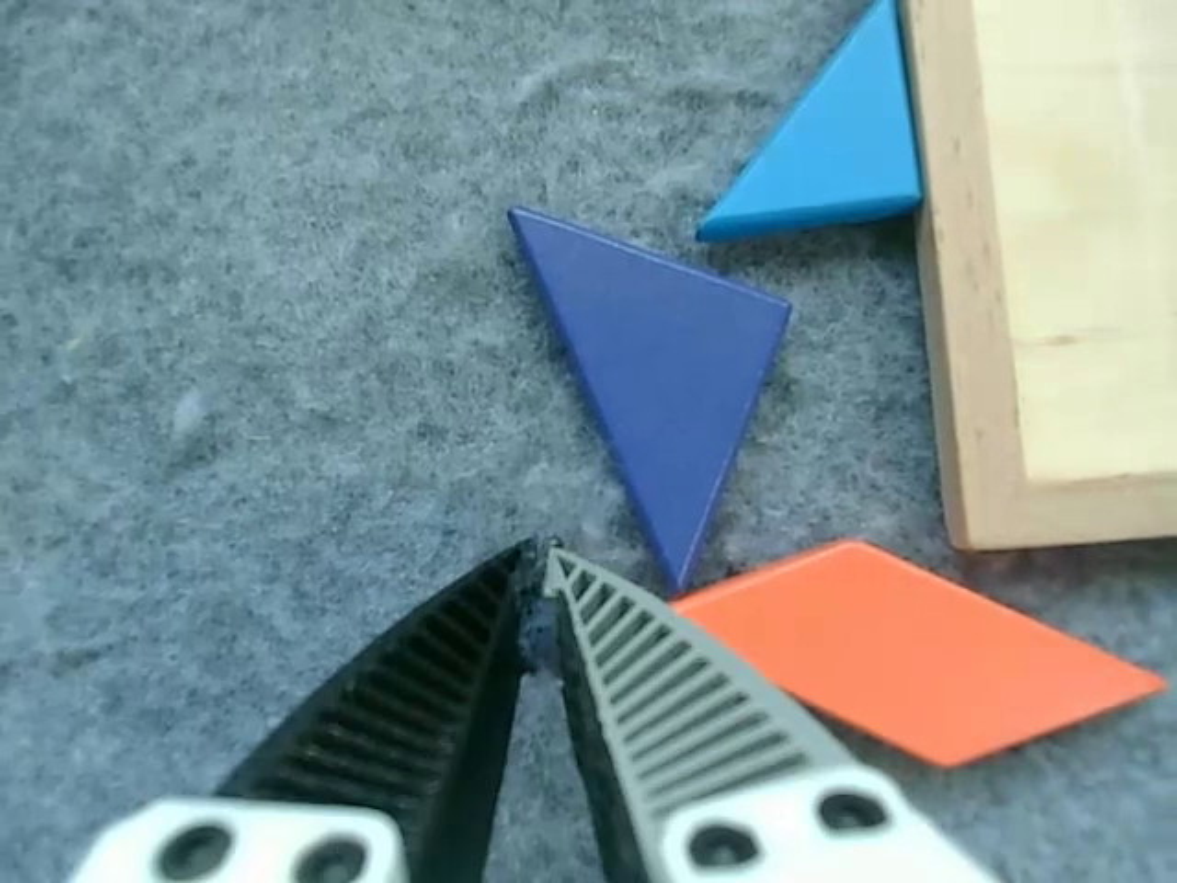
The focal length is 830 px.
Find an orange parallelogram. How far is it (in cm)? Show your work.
Location: (938, 670)
Edge pixels: (878, 736), (948, 582)
Size in pixels = sqrt((948 - 878)**2 + (736 - 582)**2) = 169 px
Physical size ~ 2.4 cm
Distance = focal length * physical size / size in pixels = 830 * 2.4 / 169 = 11.8 cm
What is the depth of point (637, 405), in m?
0.13
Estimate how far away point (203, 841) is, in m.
0.07
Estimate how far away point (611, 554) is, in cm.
13.5
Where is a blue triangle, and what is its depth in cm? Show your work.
Location: (839, 164)
Edge pixels: (789, 114), (909, 208)
Size in pixels = sqrt((909 - 789)**2 + (208 - 114)**2) = 152 px
Physical size ~ 2.3 cm
Distance = focal length * physical size / size in pixels = 830 * 2.3 / 152 = 12.6 cm
